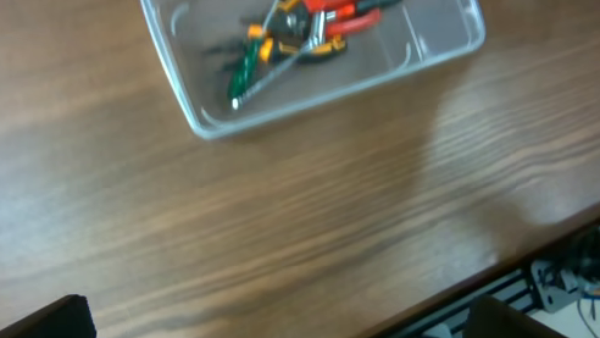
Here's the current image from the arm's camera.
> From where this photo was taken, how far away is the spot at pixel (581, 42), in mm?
Somewhere near 556mm.
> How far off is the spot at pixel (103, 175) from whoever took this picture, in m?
0.403m or so.
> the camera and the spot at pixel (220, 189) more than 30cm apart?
Yes
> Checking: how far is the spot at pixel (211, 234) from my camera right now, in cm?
42.3cm from the camera.
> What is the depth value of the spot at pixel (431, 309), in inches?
Its depth is about 18.7in.
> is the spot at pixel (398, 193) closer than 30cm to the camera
No
